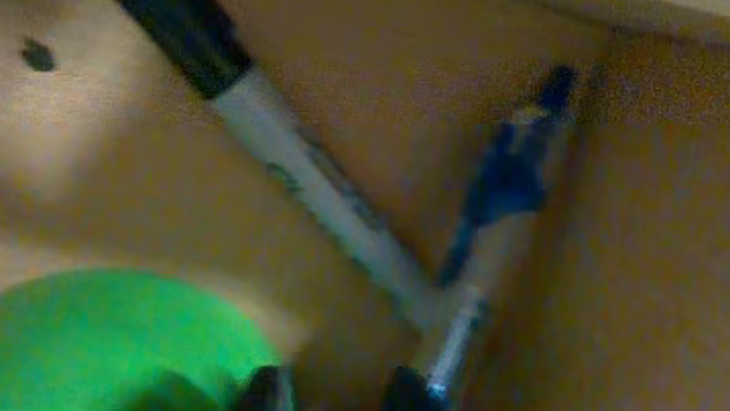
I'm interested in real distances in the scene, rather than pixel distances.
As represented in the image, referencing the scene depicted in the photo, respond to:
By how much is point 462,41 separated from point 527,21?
15 mm

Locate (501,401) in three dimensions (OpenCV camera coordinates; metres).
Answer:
(0.032, 0.046, 0.159)

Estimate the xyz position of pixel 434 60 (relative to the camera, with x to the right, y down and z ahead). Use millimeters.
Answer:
(15, -32, 142)

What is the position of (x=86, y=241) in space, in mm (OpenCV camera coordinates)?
(-61, 8, 143)

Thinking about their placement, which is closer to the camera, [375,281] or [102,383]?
[102,383]

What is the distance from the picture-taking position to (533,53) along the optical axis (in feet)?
0.479

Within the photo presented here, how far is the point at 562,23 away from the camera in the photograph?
14.5 centimetres

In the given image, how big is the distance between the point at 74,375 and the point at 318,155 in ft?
0.207

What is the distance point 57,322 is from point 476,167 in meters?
0.094

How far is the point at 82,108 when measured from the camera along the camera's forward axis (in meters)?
0.133

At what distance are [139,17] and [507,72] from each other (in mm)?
79

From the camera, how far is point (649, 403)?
0.387 ft

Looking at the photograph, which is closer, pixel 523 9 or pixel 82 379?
pixel 82 379

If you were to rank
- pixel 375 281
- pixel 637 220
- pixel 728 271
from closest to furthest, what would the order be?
1. pixel 728 271
2. pixel 637 220
3. pixel 375 281

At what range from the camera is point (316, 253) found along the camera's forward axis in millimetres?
154

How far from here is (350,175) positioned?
14.9 cm

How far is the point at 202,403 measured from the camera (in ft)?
0.376

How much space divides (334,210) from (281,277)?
2.2 cm

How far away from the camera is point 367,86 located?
14.2cm

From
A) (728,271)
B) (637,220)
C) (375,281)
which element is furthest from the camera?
(375,281)

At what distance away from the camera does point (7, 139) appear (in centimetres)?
13.3

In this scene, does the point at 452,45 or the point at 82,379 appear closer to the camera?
the point at 82,379

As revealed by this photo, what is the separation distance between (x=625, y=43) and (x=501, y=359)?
0.079 meters
